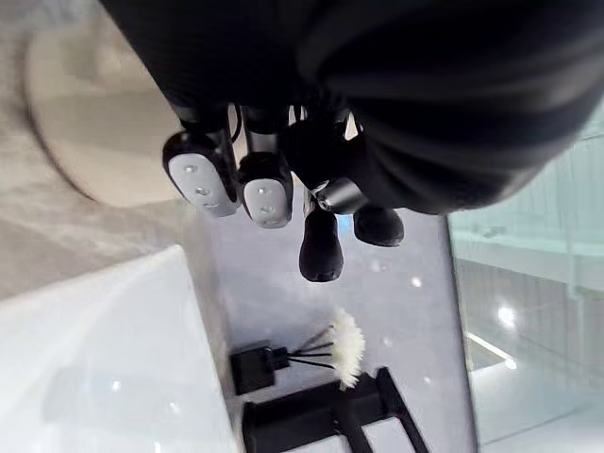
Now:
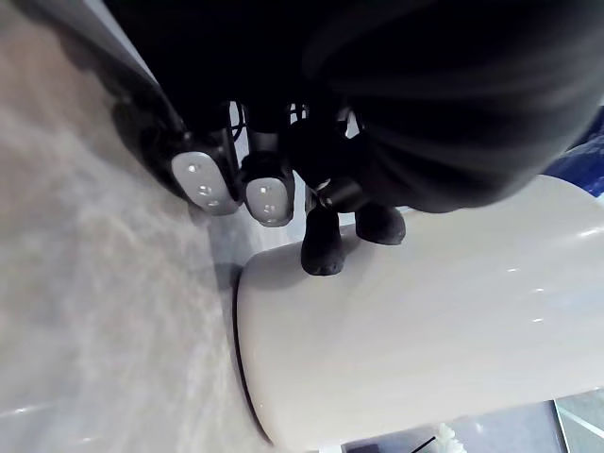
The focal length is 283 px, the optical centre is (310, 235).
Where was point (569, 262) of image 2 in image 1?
out of view
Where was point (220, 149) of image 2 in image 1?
on the gripper
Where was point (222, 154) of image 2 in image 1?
on the gripper
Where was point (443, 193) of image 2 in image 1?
on the gripper
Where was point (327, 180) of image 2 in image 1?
on the gripper
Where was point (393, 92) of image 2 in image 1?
on the gripper
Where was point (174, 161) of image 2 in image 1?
on the gripper
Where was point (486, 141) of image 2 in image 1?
on the gripper
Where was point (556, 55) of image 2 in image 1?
on the gripper
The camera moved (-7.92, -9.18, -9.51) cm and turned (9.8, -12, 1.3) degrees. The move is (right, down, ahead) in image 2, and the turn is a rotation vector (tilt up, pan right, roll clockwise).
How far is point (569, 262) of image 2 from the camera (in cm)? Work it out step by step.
Same point in image 1: out of view, so can't triangulate
Depth: about 9.2 cm
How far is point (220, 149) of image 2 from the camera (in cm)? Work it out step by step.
Same point in image 1: it moves with the camera, so can't triangulate
Depth: about 7.8 cm
